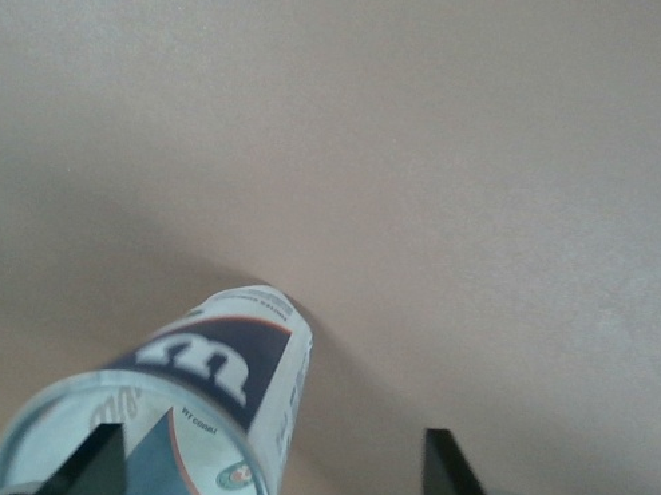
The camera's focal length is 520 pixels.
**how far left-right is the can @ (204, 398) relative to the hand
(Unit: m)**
0.02 to the left

